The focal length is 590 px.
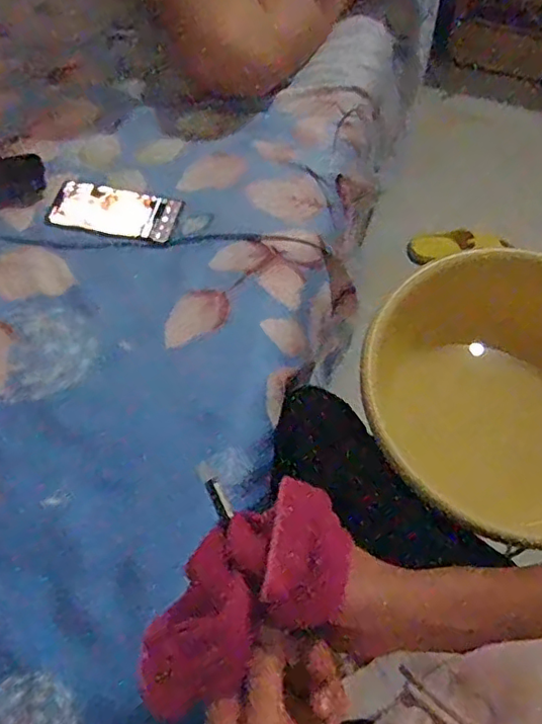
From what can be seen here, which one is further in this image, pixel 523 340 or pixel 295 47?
pixel 295 47

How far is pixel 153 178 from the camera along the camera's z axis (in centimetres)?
80.8

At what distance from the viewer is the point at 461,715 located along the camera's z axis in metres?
0.33

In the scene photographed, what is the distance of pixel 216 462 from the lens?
64.4cm

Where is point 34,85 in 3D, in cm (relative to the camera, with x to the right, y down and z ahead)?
(-34.2, -40.4, 90.3)

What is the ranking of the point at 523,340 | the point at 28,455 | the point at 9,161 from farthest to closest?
the point at 9,161 > the point at 523,340 > the point at 28,455

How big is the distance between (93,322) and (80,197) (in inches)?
7.47

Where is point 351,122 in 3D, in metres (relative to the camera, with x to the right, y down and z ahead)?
(0.125, -0.368, 0.903)

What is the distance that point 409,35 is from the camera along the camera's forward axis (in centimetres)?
108.6

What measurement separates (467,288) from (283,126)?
14.12 inches

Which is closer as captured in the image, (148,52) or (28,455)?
(28,455)

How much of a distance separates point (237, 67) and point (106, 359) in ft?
1.63

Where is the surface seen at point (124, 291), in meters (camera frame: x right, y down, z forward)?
(-0.172, -0.085, 0.728)

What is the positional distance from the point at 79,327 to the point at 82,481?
0.18 meters

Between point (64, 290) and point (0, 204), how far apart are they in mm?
173

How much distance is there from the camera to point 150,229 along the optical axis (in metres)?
0.77

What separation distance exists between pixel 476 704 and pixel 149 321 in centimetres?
51.9

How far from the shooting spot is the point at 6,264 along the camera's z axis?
0.75 m

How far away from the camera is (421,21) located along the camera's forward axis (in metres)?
1.08

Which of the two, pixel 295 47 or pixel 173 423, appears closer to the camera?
pixel 173 423

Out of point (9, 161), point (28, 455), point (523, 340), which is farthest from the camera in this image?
point (9, 161)

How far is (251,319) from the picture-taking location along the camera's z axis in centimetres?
70.5

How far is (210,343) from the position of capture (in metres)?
0.70
